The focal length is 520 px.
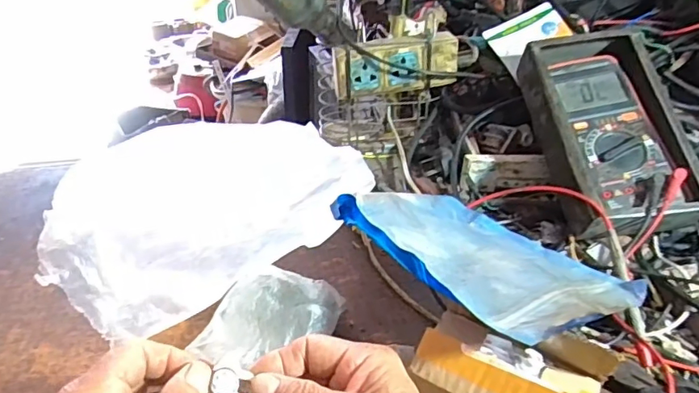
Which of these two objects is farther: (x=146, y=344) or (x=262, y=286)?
(x=262, y=286)

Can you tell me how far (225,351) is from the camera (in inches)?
15.81

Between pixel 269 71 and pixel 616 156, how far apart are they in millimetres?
1759

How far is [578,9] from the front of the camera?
0.815 metres

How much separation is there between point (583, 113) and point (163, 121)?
212.3 cm

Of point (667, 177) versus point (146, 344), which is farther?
point (667, 177)

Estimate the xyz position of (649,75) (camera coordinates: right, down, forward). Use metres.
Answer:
(0.291, -0.117, 0.563)

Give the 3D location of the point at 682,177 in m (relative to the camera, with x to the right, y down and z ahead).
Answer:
(0.295, -0.016, 0.511)

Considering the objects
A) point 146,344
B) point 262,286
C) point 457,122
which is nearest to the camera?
point 146,344

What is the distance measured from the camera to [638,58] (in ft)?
1.903

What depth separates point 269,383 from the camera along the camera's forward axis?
0.288 meters

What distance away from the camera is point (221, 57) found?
2437mm

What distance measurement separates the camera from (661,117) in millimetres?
549

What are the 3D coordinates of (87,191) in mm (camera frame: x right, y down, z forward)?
(-243, -5, 463)

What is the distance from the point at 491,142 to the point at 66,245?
0.470 meters

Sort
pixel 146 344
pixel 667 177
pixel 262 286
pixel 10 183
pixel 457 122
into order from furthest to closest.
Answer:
pixel 457 122 → pixel 10 183 → pixel 667 177 → pixel 262 286 → pixel 146 344

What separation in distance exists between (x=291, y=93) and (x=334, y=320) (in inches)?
39.95

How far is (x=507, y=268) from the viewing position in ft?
1.350

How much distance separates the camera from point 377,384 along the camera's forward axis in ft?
0.934

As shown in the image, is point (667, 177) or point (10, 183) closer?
point (667, 177)

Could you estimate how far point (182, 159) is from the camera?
20.79 inches

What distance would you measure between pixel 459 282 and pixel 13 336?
1.209 feet

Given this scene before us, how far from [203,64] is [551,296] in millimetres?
2654
